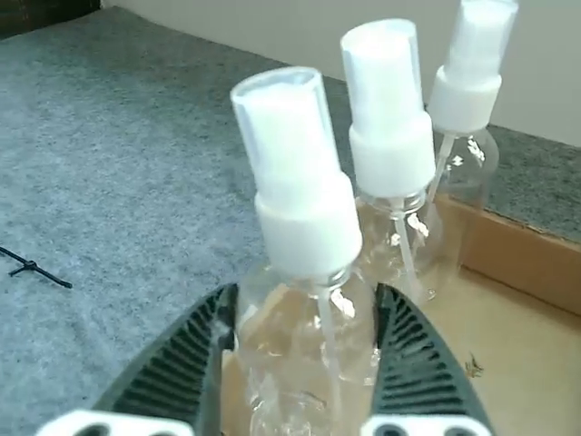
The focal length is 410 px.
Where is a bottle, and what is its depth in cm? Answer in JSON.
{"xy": [390, 132], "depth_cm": 10.5}
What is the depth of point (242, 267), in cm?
23.7
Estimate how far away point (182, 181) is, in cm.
29.4
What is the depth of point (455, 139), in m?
0.16
